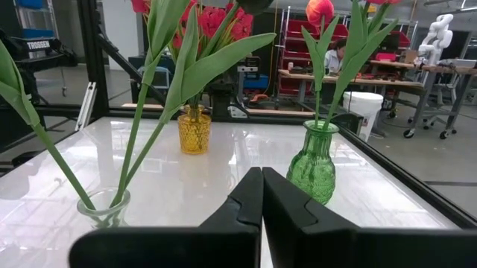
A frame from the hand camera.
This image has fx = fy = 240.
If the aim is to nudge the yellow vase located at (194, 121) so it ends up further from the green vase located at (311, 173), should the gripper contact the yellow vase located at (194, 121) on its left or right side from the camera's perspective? right
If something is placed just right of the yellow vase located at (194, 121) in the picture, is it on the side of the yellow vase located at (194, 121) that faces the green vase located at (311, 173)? yes
